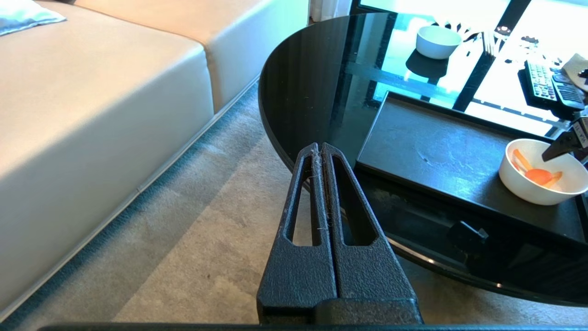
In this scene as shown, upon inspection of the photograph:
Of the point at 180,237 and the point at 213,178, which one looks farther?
the point at 213,178

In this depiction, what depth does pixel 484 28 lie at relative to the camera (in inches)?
38.32

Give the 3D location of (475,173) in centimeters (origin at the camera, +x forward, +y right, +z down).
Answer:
(52.2, 31.9, -0.1)

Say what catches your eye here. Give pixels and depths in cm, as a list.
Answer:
- carpet (193,239): 89.9 cm

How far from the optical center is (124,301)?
2.522 feet

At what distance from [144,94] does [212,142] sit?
18.80 inches

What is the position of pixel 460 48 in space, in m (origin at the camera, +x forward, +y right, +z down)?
(0.873, 0.492, -0.369)

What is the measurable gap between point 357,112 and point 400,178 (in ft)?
0.660

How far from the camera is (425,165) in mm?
529

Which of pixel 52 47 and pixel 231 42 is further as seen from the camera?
pixel 231 42

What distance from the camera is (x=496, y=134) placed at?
1.961 ft

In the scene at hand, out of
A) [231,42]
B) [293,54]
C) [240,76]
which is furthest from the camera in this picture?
[240,76]

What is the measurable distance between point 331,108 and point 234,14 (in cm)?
62.0

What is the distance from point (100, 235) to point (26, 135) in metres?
0.435

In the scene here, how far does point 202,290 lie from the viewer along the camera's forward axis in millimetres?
801

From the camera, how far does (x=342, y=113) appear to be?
0.626 metres

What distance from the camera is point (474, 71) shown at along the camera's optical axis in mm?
787

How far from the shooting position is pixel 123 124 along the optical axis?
69.0cm
